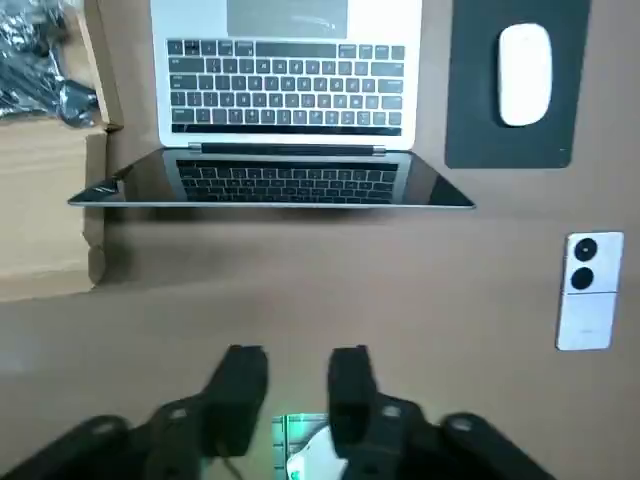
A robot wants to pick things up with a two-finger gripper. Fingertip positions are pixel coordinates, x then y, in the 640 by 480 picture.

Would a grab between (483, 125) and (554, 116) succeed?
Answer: No

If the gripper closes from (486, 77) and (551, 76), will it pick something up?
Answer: Yes

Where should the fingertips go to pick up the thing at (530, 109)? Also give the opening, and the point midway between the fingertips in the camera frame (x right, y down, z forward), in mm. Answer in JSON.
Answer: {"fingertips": [[483, 87], [555, 80]], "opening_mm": 89, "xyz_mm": [235, -191, 459]}

